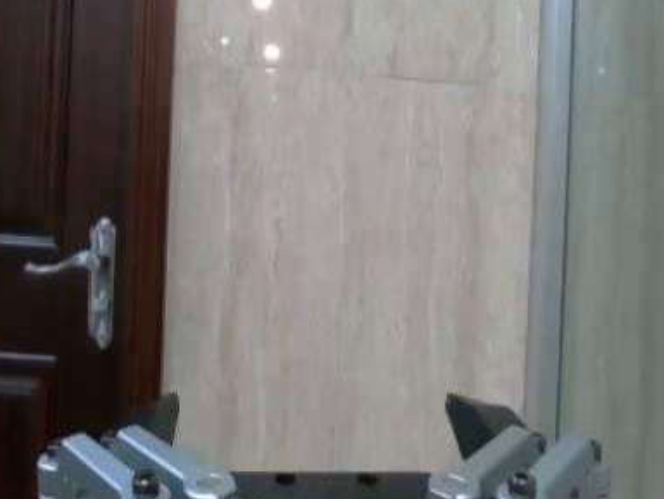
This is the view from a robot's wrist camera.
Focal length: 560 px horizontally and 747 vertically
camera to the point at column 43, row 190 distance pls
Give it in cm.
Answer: 82.6 cm
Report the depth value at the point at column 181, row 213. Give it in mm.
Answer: 751 mm
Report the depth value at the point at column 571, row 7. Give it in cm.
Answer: 76.5 cm
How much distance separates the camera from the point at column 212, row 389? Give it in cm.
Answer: 76.1 cm
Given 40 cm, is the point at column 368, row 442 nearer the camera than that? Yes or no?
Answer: no
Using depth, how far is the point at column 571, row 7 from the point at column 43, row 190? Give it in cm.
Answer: 78.2 cm
